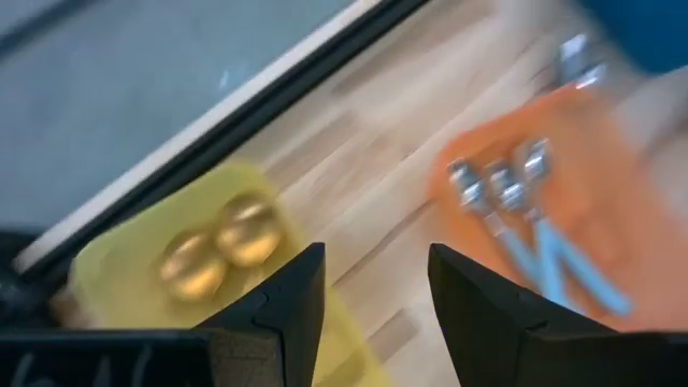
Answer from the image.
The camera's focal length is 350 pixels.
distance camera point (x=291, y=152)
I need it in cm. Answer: 28.6
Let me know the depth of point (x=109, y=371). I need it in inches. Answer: 1.4
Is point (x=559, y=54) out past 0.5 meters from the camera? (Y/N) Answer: N
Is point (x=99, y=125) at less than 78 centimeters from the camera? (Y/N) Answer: N
